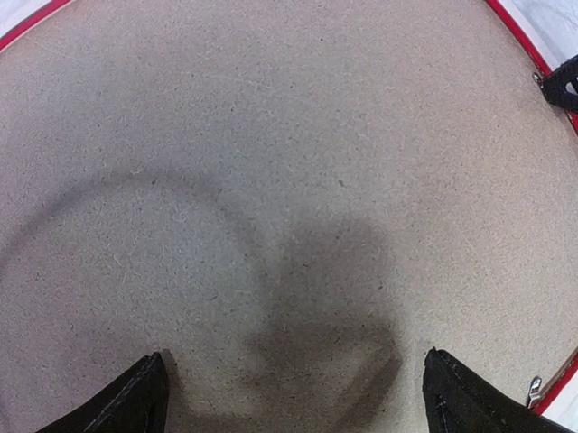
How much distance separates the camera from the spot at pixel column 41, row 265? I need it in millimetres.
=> Estimated at 99 mm.
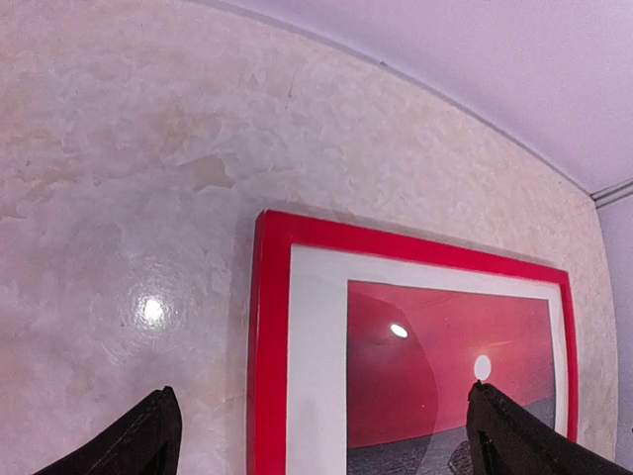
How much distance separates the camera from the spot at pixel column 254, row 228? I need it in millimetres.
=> Estimated at 245 mm.
